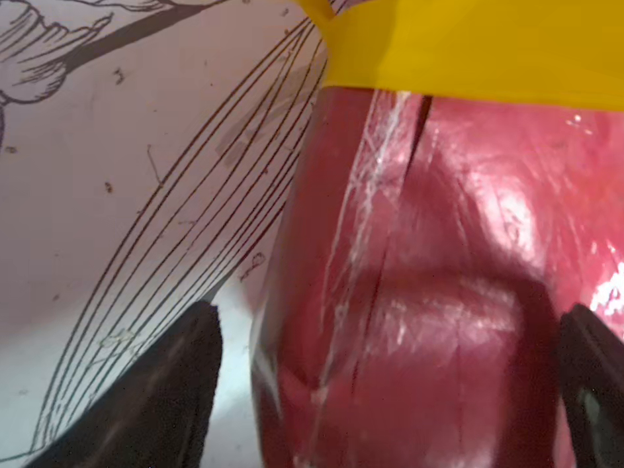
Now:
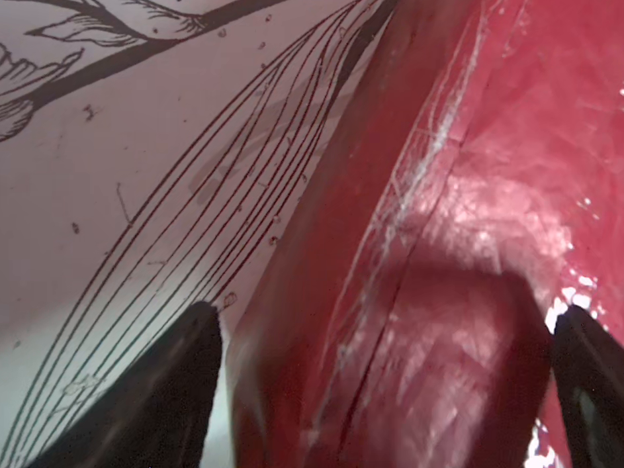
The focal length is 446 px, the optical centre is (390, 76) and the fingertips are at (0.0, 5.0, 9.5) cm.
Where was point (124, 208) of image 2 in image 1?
[155, 169]
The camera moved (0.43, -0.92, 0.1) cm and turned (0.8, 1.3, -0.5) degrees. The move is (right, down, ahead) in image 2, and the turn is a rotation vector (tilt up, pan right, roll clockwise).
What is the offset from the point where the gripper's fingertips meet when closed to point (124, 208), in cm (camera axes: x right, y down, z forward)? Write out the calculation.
In image 1: (155, 169)
Lens distortion: small
With the camera's turn undone = (155, 169) rotated by (-0.8, -1.3, 0.5) degrees = (140, 175)
Parallax in y = 175 − 208 = -33 px
Pixels from centre = 175 − 76 = 99 px
Depth = (focal length × move down − pixels from centre × move ahead) / parallax = (446 × (-0.92) − 99 × 0.1) / (-33) = (-410.32 − 9.9) / (-33) = -420.22 / (-33) = 12.7 cm
Right of the camera ≈ -7.6 cm
Down from the camera ≈ 3.5 cm
From the fingertips = (right, down, depth) − fingertips = (-7.6, 3.5, 12.7) − (0.0, 5.0, 9.5) = (-7.6, -1.5, 3.2) cm
Would closing now pinch that exact spot? no
